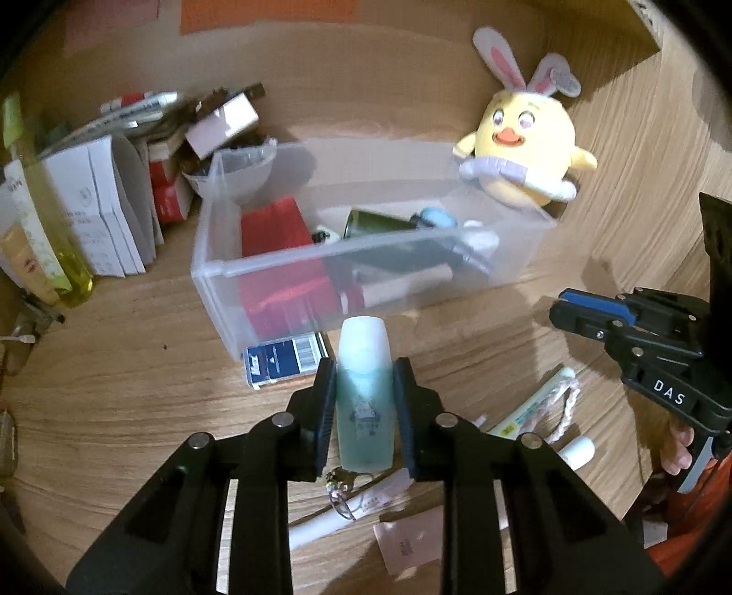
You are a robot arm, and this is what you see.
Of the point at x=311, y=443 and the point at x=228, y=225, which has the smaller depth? The point at x=311, y=443.
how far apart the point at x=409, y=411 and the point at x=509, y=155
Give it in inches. Roughly 13.4 inches.
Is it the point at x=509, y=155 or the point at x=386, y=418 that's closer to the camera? The point at x=386, y=418.
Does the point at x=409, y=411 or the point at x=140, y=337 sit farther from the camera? The point at x=140, y=337.
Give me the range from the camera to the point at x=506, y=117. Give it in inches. Roughly 11.0 inches.
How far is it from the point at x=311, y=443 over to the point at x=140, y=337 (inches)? Roughly 7.0 inches.
